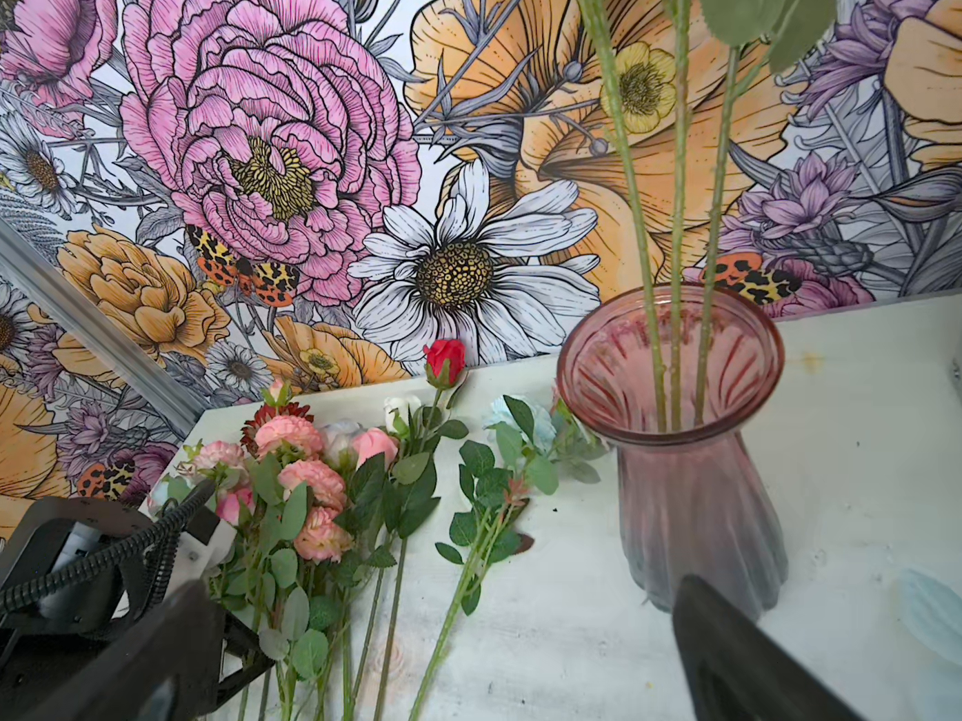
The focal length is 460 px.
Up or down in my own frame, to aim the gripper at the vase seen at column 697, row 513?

down

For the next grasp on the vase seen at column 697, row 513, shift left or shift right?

right

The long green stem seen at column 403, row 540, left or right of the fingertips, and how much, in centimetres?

4.0 centimetres to the left

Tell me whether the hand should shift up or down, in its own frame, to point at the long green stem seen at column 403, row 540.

down

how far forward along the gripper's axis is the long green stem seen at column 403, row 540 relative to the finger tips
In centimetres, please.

27.5 centimetres

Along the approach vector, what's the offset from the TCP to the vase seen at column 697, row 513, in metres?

0.121 metres

